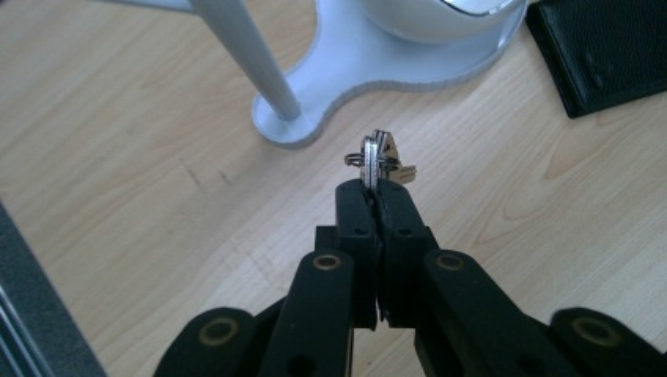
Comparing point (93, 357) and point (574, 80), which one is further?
point (93, 357)

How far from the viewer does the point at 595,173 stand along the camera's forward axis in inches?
9.64

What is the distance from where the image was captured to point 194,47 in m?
0.305

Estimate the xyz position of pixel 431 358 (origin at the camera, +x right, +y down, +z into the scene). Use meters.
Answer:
(0.020, 0.035, 0.069)

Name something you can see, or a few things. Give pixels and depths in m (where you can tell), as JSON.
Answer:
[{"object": "keys", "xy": [378, 157]}, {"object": "black wallet", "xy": [614, 47], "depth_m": 0.245}, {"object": "white stand", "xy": [346, 65], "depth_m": 0.270}]

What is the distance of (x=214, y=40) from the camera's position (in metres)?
0.304

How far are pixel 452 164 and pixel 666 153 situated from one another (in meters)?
0.148

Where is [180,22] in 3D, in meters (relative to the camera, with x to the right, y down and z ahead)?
(-0.141, -0.153, 0.311)

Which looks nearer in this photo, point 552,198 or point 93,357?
point 552,198

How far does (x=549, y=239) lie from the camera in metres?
0.241

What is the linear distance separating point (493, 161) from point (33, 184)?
0.390 m

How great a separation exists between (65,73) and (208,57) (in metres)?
0.142

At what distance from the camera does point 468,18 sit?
20.1 cm

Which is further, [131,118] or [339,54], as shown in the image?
[131,118]

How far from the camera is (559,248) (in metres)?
0.239

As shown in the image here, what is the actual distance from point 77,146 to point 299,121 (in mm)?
206

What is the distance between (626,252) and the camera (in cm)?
23.3

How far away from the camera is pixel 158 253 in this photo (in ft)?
0.908
